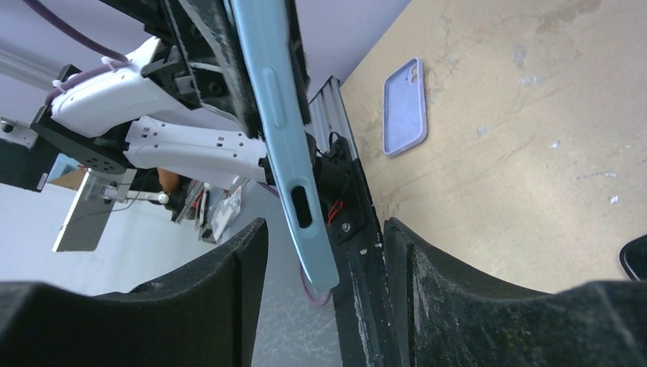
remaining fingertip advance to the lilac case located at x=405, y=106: 33cm
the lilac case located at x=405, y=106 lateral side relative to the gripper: right
